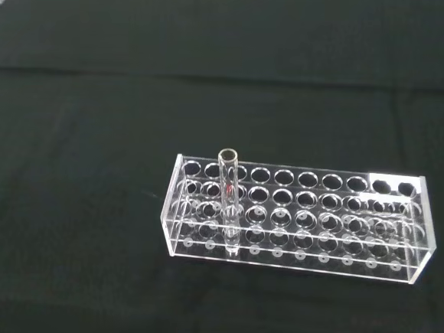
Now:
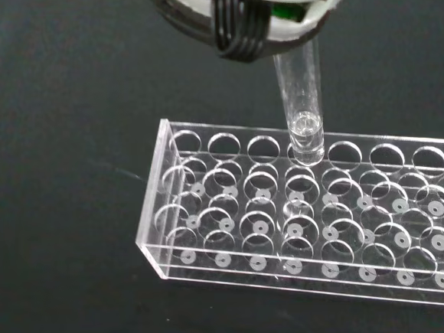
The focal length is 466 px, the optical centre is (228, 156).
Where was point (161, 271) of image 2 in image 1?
[171, 247]
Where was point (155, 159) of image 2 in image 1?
[173, 173]
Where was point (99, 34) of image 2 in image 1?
[134, 106]
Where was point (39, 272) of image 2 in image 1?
[92, 249]
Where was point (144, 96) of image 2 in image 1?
[163, 145]
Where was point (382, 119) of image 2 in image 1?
[317, 164]
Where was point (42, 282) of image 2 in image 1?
[94, 255]
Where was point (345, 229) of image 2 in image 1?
[288, 226]
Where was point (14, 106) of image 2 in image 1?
[76, 149]
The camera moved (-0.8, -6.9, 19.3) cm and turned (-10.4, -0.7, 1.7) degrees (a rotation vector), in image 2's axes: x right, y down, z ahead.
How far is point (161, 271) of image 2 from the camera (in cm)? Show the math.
Match in image 1: (171, 247)
Lens distortion: small
Corrected for the turn = (171, 247) rotated by (10.4, 0.7, -1.7) degrees = (179, 163)
Shift in y = 163 - 271 = -108 px
Pixels from centre = 163 - 156 = 7 px
Depth = (focal length * move down - pixels from centre * move ahead) / shift = (466 * (-6.9) - 7 * 19.3) / (-108) = (-3215.4 - 135.1) / (-108) = -3350.5 / (-108) = 31.0 cm
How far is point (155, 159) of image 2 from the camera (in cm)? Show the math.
Match in image 1: (173, 173)
Lens distortion: small
Corrected for the turn = (173, 173) rotated by (10.4, 0.7, -1.7) degrees = (178, 90)
Shift in y = 90 - 159 = -69 px
Pixels from centre = 90 - 156 = -66 px
Depth = (focal length * move down - pixels from centre * move ahead) / shift = (466 * (-6.9) - (-66) * 19.3) / (-69) = (-3215.4 - (-1273.8)) / (-69) = -1941.6 / (-69) = 28.1 cm
